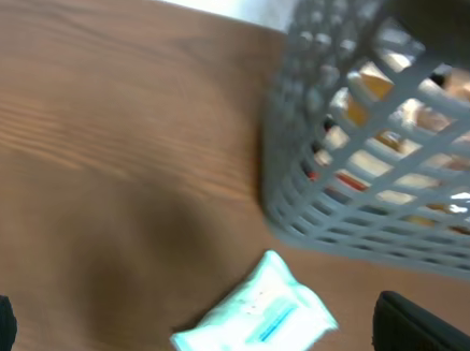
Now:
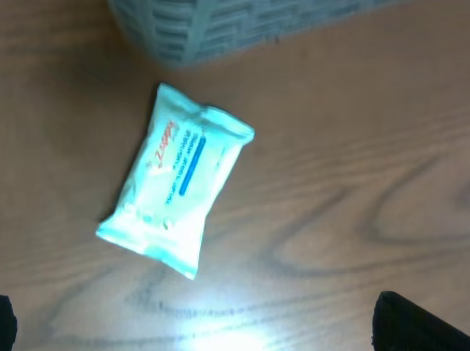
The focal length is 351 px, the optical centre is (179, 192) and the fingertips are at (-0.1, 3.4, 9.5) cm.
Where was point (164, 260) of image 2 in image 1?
out of view
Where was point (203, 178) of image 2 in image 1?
[287, 337]
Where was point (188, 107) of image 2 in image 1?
[288, 277]
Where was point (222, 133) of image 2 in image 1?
[311, 309]
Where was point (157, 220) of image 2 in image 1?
out of view
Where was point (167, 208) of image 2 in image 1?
[247, 347]
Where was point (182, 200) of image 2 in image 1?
[262, 345]
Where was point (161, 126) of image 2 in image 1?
[264, 278]
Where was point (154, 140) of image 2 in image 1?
[253, 284]
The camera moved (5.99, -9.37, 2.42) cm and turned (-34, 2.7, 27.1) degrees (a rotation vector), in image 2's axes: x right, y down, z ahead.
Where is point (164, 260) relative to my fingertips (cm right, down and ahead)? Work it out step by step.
Same point in image 1: out of view, so can't triangulate
Estimated depth ≈ 28.1 cm
Right of the camera = (x − centre x) × depth / focal length = (164 − 179) × 28.1 / 351 = -1.2 cm
Down from the camera = (y − centre y) × depth / focal length = (260 − 192) × 28.1 / 351 = 5.4 cm
From the fingertips = (right, down, depth) − fingertips = (-1.2, 5.4, 28.1) − (-0.1, 3.4, 9.5) = (-1.1, 2.0, 18.6) cm
Between the fingers? no
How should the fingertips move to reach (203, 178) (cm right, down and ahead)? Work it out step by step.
Same point in image 1: (287, 337)
Lens distortion: small
Without the rotation = (287, 337) rotated by (34, -2.7, -27.1) degrees = (271, 68)
Disparity in y = 68 − 178 = -110 px
Pixels from centre = 68 − 192 = -124 px
Depth = (focal length × move down − pixels from centre × move ahead) / disparity = (351 × (-9.37) − (-124) × 2.42) / (-110) = (-3288.87 − (-300.08)) / (-110) = -2988.79 / (-110) = 27.2 cm
Right of the camera = (x − centre x) × depth / focal length = (203 − 179) × 27.2 / 351 = 1.9 cm
Down from the camera = (y − centre y) × depth / focal length = (178 − 192) × 27.2 / 351 = -1.1 cm
From the fingertips = (right, down, depth) − fingertips = (1.9, -1.1, 27.2) − (-0.1, 3.4, 9.5) = (2.0, -4.5, 17.7) cm
Between the fingers? no
